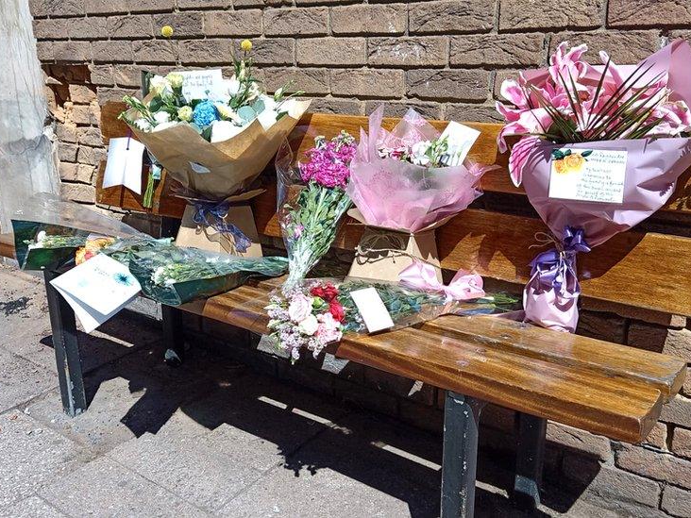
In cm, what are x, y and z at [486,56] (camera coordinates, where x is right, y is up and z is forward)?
(51, 74, 238)

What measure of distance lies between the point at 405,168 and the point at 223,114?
29.5 inches

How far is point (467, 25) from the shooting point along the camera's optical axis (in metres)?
2.40

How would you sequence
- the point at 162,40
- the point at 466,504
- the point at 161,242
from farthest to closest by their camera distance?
the point at 162,40 → the point at 161,242 → the point at 466,504

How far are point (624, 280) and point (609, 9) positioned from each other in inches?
34.3

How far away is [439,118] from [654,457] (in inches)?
57.5

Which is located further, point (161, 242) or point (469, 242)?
point (161, 242)

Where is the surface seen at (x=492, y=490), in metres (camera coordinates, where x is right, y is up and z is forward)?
(0.56, -0.89, 2.53)

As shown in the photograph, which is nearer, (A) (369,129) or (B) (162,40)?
(A) (369,129)

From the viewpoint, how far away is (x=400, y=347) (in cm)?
193

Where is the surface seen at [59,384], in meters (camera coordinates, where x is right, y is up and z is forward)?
(-1.29, -0.57, 2.92)

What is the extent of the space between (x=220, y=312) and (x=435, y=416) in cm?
111

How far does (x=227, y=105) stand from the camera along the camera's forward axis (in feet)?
8.09

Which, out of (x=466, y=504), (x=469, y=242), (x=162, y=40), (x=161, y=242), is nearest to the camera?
(x=466, y=504)

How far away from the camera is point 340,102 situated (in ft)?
9.15

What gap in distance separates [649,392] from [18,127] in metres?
4.16

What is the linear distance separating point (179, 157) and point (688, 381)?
1.96 meters

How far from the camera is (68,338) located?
113 inches

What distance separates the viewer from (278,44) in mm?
2891

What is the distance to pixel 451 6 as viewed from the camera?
7.93 feet

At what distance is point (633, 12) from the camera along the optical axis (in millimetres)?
2086

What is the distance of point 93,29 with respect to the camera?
3.53 meters
